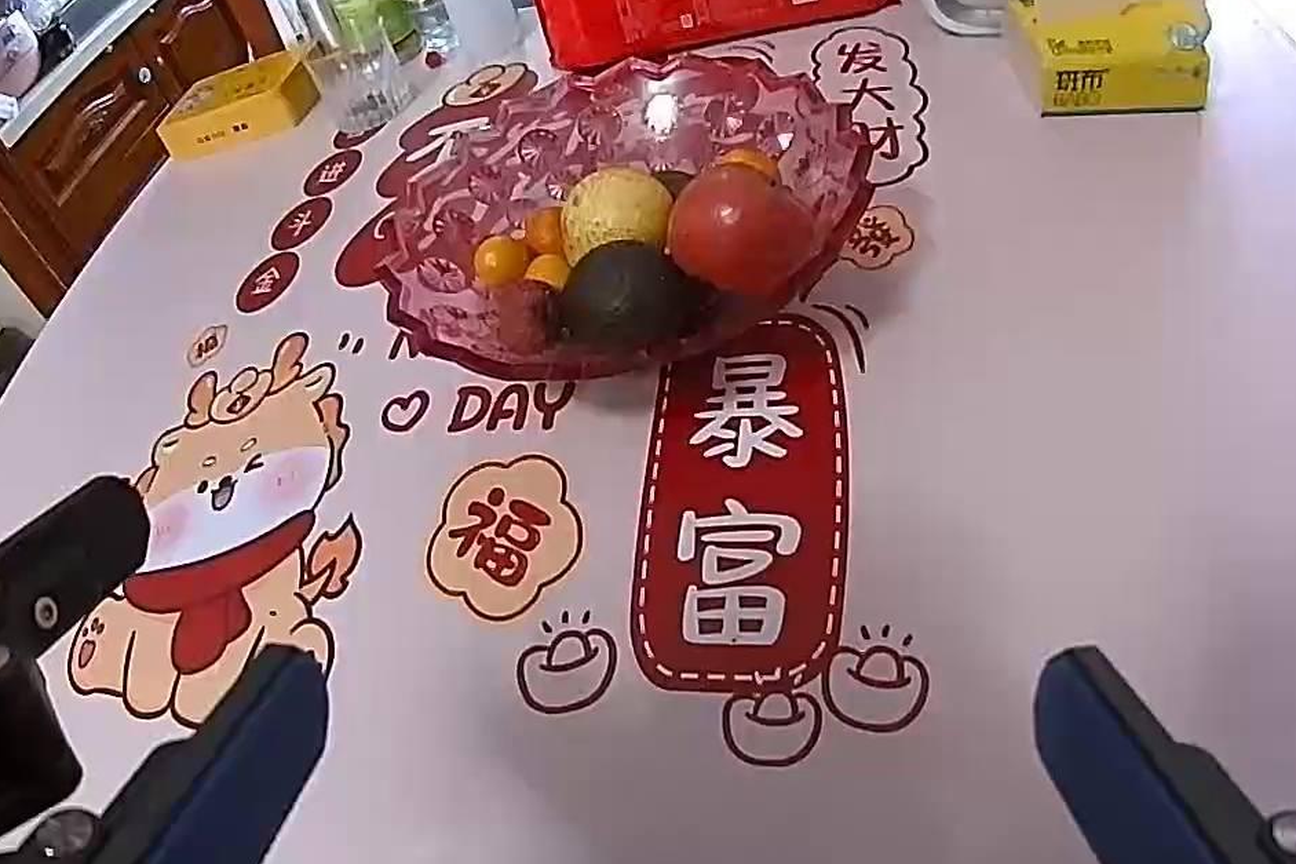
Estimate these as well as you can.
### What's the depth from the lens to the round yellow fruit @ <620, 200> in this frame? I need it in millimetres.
Approximately 425 millimetres.

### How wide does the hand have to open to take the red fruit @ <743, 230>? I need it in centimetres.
Around 6.3 centimetres across.

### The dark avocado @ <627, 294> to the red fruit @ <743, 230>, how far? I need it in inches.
I'd say 2.3 inches.

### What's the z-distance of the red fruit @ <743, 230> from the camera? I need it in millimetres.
Approximately 366 millimetres.

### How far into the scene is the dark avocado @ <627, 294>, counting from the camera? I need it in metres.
That's 0.379 metres.

